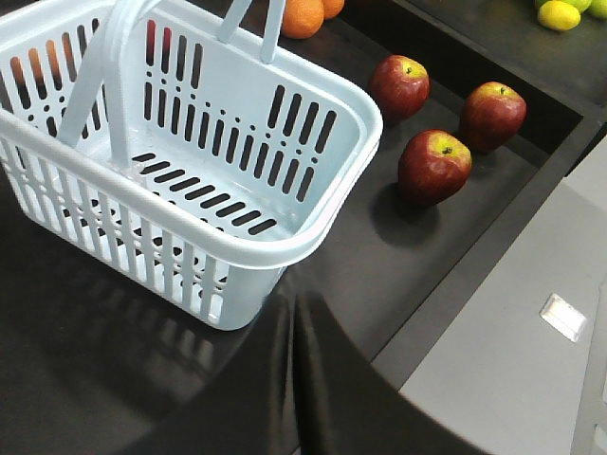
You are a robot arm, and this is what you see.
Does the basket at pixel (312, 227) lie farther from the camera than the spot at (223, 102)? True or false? false
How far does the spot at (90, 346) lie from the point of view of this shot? ~341 mm
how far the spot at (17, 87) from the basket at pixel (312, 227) ~266 mm
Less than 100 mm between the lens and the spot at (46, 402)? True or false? false
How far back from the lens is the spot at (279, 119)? ~408 mm
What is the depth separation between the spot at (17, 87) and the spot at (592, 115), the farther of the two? ~255 mm
